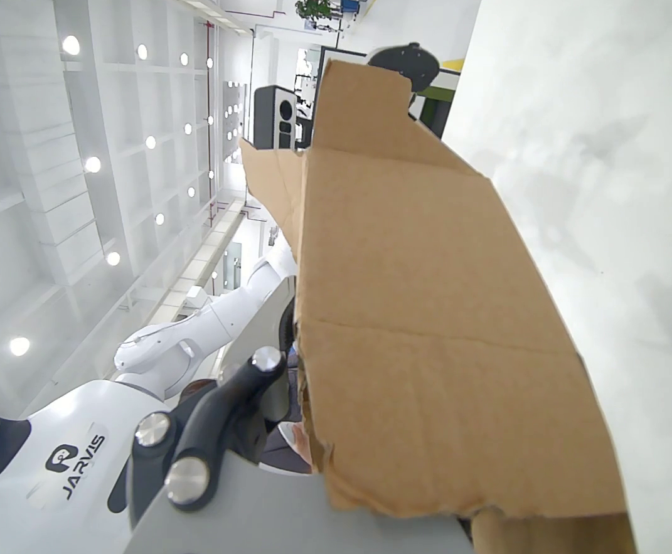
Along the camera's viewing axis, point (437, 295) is 0.08 m out.
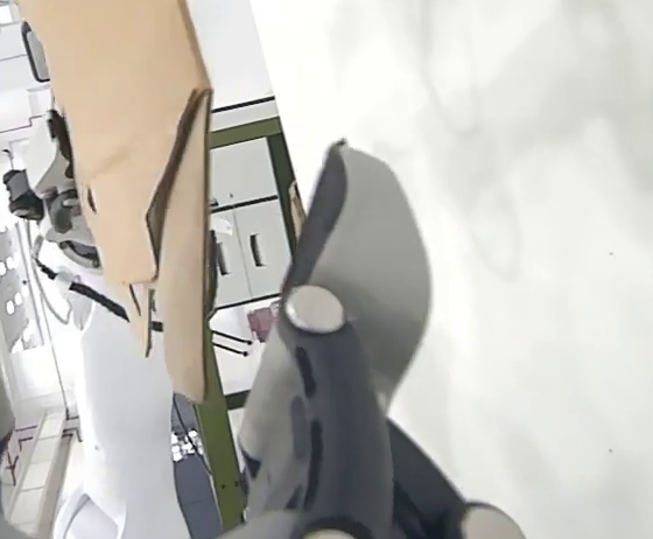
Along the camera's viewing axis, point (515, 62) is 0.31 m out.
